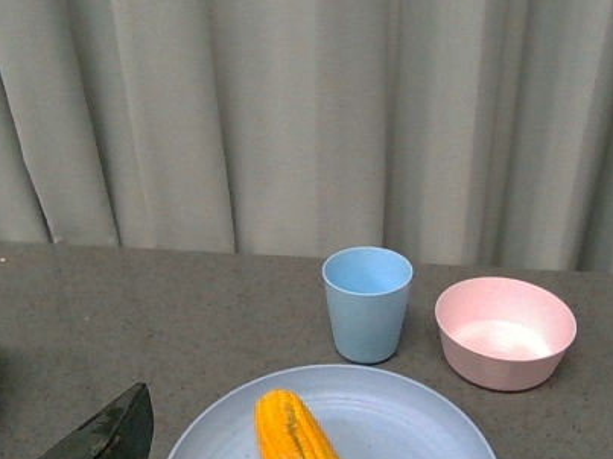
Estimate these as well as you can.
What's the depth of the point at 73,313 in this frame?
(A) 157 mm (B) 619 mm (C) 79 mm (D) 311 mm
(B) 619 mm

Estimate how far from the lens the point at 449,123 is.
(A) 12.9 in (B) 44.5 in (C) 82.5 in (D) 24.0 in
(D) 24.0 in

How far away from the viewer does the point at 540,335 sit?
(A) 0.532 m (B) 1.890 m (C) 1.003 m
(A) 0.532 m

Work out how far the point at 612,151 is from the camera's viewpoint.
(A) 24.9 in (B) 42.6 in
(A) 24.9 in

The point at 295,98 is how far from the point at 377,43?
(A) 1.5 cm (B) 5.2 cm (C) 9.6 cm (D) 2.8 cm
(C) 9.6 cm

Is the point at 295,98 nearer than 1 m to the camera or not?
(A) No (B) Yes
(B) Yes

